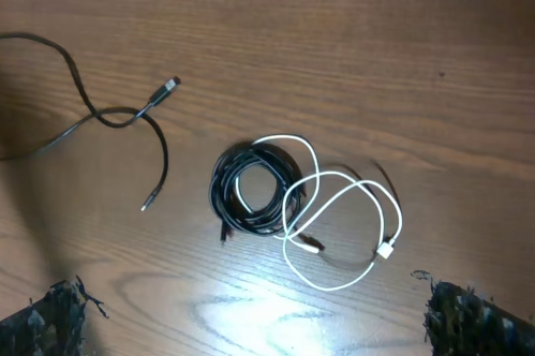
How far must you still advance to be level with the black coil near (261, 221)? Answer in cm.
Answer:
roughly 28.7 centimeters
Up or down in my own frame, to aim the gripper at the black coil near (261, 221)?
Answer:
down
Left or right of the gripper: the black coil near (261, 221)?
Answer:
right
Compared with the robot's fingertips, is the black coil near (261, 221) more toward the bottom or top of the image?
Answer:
top
